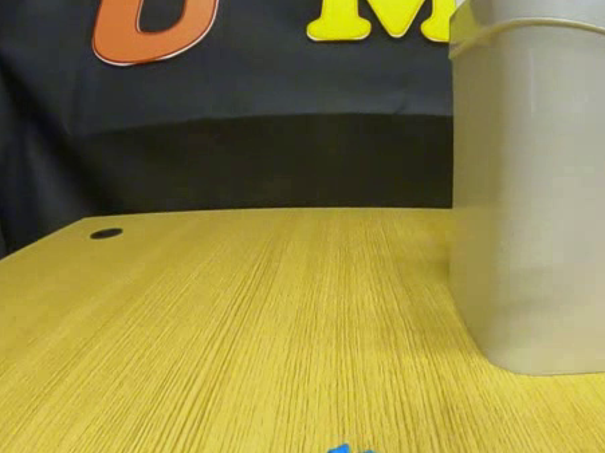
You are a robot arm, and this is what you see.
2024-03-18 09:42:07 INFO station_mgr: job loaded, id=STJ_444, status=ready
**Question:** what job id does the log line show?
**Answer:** STJ_444

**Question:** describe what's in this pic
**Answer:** A translucent greyish container stands on the right of a wood-grain tabletop, with a black cloth backdrop carrying orange and yellow cutout shapes behind it and a bit of something blue at the bottom edge.

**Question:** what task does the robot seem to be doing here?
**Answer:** unclear, no manipulation visible

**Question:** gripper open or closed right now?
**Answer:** Can't tell, the gripper's jaws aren't clearly visible in this frame.

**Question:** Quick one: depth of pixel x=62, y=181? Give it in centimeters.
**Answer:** Maybe 74.5 centimeters.

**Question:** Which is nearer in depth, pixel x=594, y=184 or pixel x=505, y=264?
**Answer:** Pixel x=594, y=184.

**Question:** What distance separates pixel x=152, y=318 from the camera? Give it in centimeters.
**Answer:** The depth is 32.8 centimeters.

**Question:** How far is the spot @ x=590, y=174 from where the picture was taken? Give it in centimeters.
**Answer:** Maybe 19.6 centimeters.

